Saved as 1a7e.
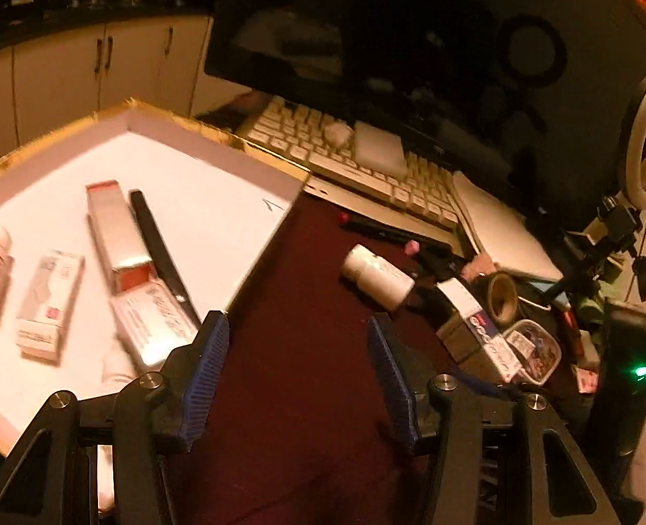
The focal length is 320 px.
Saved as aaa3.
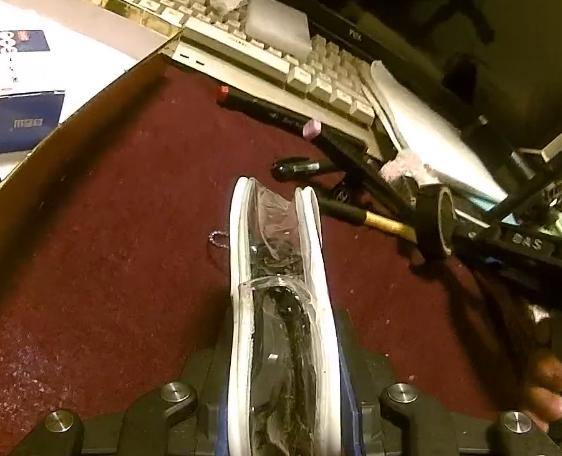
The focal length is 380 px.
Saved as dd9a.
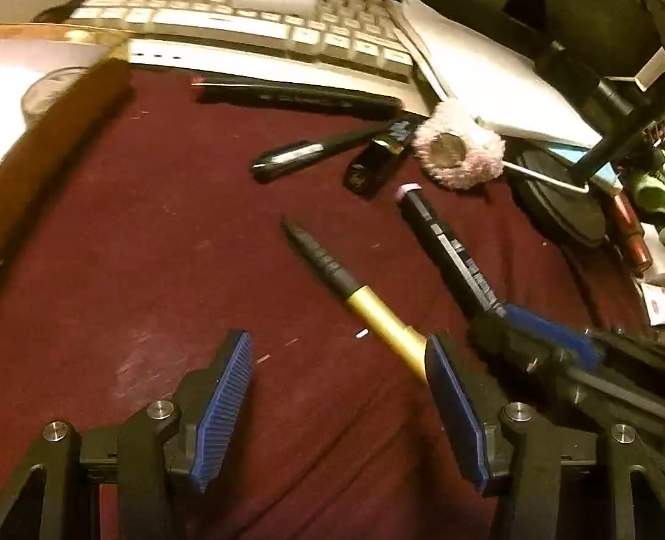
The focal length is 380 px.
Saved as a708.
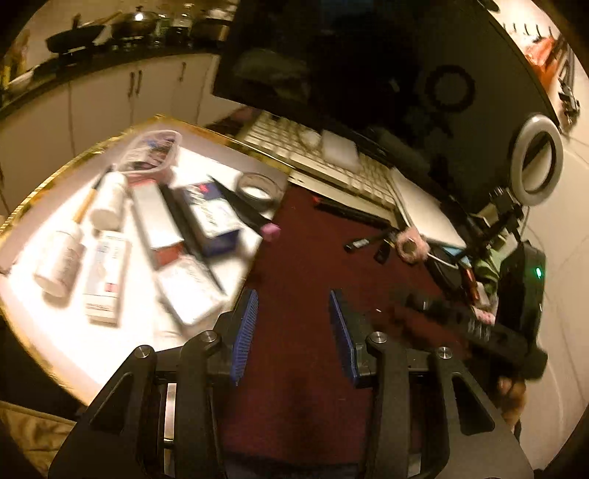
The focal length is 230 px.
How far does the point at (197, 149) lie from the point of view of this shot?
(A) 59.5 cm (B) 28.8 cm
B
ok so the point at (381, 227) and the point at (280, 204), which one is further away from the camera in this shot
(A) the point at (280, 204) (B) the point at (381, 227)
B
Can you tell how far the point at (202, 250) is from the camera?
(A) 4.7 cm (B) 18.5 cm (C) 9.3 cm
B
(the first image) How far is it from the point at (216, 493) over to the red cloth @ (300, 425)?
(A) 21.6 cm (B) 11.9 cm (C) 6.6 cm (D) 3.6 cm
C
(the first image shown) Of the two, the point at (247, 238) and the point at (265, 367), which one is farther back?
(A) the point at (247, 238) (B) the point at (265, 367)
A
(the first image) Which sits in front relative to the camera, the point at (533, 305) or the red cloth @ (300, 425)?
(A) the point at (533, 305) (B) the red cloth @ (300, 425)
B
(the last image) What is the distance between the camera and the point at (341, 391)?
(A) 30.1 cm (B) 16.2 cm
B
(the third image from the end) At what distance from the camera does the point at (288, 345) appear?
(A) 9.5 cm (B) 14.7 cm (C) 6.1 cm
A
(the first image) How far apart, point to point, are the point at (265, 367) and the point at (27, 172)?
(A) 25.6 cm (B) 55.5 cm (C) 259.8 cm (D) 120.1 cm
A
